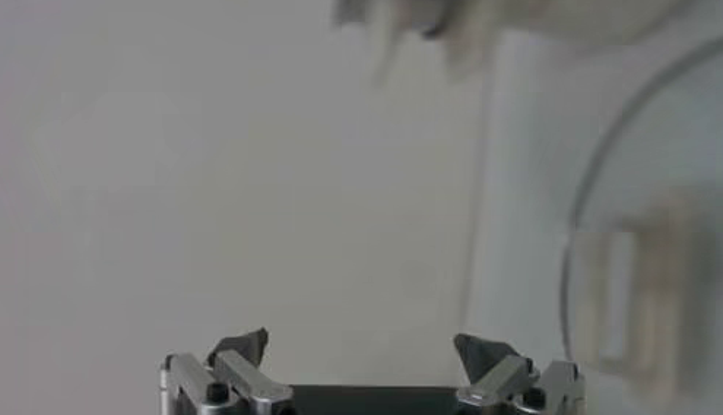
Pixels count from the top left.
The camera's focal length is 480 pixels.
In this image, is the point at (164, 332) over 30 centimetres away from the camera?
yes
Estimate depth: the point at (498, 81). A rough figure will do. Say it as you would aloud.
sixty-three centimetres
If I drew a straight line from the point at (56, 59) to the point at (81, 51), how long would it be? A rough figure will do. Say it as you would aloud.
three centimetres
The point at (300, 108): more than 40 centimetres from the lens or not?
yes
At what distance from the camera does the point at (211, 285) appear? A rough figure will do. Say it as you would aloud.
sixty-five centimetres
